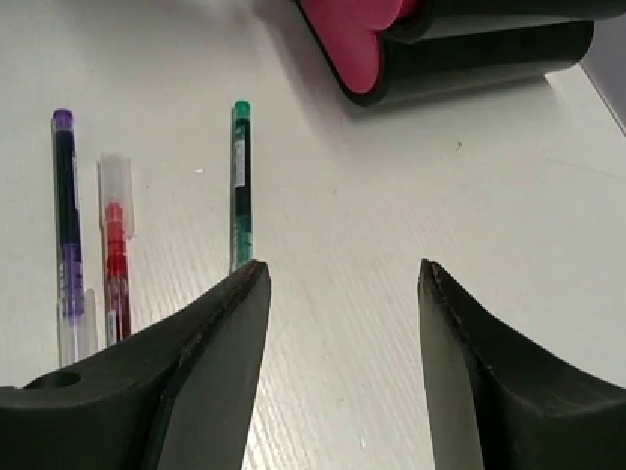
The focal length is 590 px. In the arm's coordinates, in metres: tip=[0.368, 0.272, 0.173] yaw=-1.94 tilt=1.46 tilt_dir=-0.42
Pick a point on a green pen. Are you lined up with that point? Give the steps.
Green pen: pixel (241, 208)
Spot straight below the gripper: (223, 411)
Offset right in the picture ≈ -0.006 m (as if seen from straight overhead; perspective puts the point's pixel right of the landing spot)
Offset up in the picture ≈ 0.103 m
Picture right, in the arm's axes = (cos(yaw), sin(yaw)) = (cos(-1.94), sin(-1.94)) = (-0.361, -0.933)
Picture up, in the arm's axes = (-sin(yaw), cos(yaw)) = (0.933, -0.361)
Move = offset right × picture right + offset up × picture up = -0.006 × (-0.361, -0.933) + 0.103 × (0.933, -0.361) = (0.098, -0.032) m
Goal = tip + move = (0.368, 0.272) + (0.098, -0.032) = (0.466, 0.240) m
Length of the move = √(0.098² + (-0.032)²) = 0.103 m
Lined up (within 0.02 m)? 0.103 ≥ 0.02, so no
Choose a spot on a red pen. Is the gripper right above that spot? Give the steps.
Red pen: pixel (115, 167)
Spot straight below the gripper: (223, 411)
Offset right in the picture ≈ -0.073 m
Offset up in the picture ≈ 0.113 m
Picture right, in the arm's axes = (cos(yaw), sin(yaw)) = (cos(-1.94), sin(-1.94)) = (-0.361, -0.933)
Picture up, in the arm's axes = (-sin(yaw), cos(yaw)) = (0.933, -0.361)
Move = offset right × picture right + offset up × picture up = -0.073 × (-0.361, -0.933) + 0.113 × (0.933, -0.361) = (0.132, 0.027) m
Goal = tip + move = (0.368, 0.272) + (0.132, 0.027) = (0.500, 0.299) m
Length of the move = √(0.132² + 0.027²) = 0.135 m
Lined up (within 0.02 m)? 0.135 ≥ 0.02, so no
